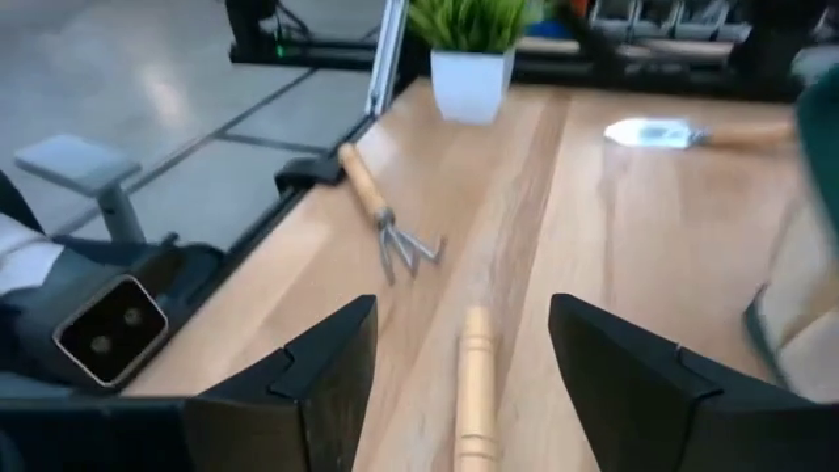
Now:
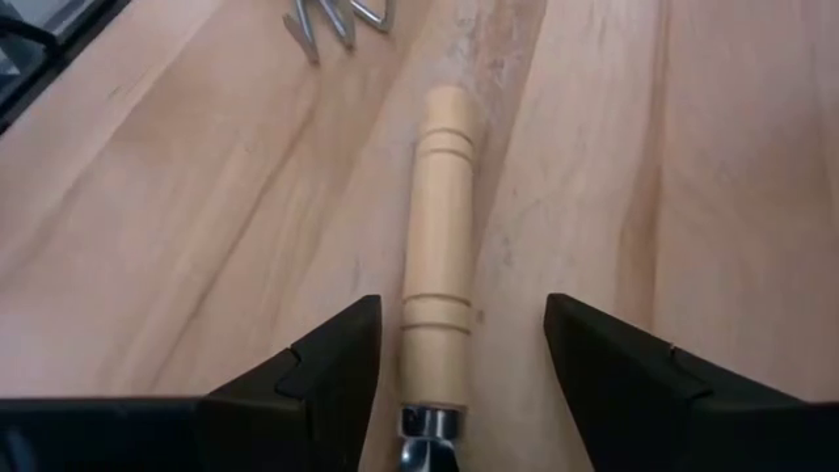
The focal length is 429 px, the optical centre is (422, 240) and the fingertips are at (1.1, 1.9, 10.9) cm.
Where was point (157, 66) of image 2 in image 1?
[290, 275]
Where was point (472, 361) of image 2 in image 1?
out of view
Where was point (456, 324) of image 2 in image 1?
[488, 454]
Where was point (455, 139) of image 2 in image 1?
[484, 341]
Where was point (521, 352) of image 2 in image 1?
out of view
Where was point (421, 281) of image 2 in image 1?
[466, 427]
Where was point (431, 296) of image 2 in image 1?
[473, 436]
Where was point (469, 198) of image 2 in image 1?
[492, 378]
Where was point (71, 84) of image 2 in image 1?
[235, 283]
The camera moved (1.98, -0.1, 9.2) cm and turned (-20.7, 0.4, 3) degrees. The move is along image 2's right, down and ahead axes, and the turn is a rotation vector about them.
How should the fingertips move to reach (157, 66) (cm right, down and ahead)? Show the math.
Same point in image 1: (290, 275)
Lens distortion: small
Without the rotation = (290, 275) rotated by (20.7, -0.4, -3) degrees = (280, 124)
Disparity in x = 280 - 157 = 123 px
Pixels from centre = 280 - 422 = -142 px
Depth = (focal length * move right - pixels from centre * move ahead) / disparity = (429 * 1.98 - (-142) * 9.2) / 123 = (849.42 - (-1306.4)) / 123 = 2155.82 / 123 = 17.5 cm
Right of the camera ≈ -10.9 cm
Down from the camera ≈ -7.3 cm
From the fingertips = (right, down, depth) - fingertips = (-10.9, -7.3, 17.5) - (1.1, 1.9, 10.9) = (-12.0, -9.2, 6.6) cm
Would closing now pinch that exact spot? no
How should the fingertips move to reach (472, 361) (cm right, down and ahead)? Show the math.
Same point in image 1: out of view, so can't triangulate
Depth by eye ≈ 10.8 cm
Right of the camera = (x - centre x) * depth / focal length = (472 - 422) * 10.8 / 429 = 1.3 cm
Down from the camera = (y - centre y) * depth / focal length = (361 - 240) * 10.8 / 429 = 3.0 cm
From the fingertips = (right, down, depth) - fingertips = (1.3, 3.0, 10.8) - (1.1, 1.9, 10.9) = (0.2, 1.1, -0.1) cm
Would closing now pinch that exact spot? maybe
